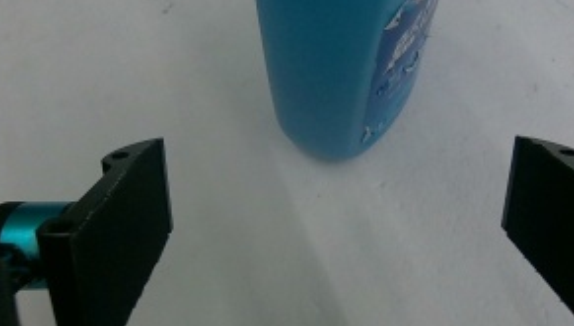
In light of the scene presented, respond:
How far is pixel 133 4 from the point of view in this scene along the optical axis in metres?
0.229

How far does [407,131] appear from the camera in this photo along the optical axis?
0.632 ft

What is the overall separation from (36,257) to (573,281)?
0.096m

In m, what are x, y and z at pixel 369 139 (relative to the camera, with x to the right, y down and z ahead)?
(0.034, -0.010, 0.174)

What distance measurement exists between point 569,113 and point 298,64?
14.2cm

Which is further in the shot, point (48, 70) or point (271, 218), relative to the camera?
point (48, 70)

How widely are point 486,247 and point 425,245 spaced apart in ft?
0.079

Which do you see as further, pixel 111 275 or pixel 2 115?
pixel 2 115

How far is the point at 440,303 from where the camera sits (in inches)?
6.58

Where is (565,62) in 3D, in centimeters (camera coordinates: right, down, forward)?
(13.3, -4.8, 20.0)

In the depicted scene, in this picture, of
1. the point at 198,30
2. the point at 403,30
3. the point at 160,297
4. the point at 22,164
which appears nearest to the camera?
the point at 403,30

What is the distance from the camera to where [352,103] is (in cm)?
13.6

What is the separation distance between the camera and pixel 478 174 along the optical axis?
0.184 meters

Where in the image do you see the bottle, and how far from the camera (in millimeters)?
(348, 16), 101 millimeters

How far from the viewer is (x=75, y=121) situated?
0.206 metres

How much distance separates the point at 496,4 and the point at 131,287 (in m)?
0.216

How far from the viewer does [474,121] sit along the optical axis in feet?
0.631

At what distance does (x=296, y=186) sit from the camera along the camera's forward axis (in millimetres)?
187
